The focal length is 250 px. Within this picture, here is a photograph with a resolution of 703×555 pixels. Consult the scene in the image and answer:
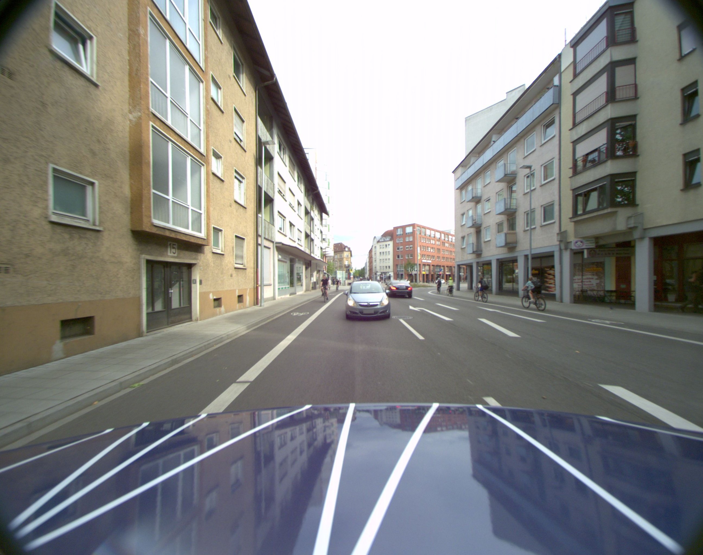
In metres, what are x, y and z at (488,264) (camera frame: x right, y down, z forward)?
(16.39, -1.91, 29.89)

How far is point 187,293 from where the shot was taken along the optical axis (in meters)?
8.01

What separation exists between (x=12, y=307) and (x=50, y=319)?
1.78 feet

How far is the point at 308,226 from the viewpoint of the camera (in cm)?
2786

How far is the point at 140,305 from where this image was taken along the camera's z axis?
6028 millimetres

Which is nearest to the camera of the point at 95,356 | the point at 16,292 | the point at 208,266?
the point at 16,292

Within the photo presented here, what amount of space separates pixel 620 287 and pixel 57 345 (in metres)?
24.0

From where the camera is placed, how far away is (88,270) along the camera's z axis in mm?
4913

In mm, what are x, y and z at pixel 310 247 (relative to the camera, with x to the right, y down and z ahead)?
(-5138, -4012, 29818)

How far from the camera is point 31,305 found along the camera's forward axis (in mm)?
4060

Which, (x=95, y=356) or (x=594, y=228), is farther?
(x=594, y=228)

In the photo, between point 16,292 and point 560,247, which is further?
point 560,247

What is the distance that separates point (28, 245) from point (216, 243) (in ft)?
18.8

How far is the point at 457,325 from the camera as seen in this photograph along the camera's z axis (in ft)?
29.1

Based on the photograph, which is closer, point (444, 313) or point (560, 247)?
point (444, 313)

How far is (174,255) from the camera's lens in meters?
7.27

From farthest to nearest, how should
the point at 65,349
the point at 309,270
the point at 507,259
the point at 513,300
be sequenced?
the point at 309,270 > the point at 507,259 > the point at 513,300 > the point at 65,349

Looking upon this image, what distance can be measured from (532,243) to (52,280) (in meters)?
23.2

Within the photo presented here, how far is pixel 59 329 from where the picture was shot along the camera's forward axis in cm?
442

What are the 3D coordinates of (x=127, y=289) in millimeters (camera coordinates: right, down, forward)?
(-5257, 221, 5762)

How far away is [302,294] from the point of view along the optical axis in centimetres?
2477

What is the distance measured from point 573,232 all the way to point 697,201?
5.31 meters

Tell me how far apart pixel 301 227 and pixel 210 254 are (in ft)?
54.4
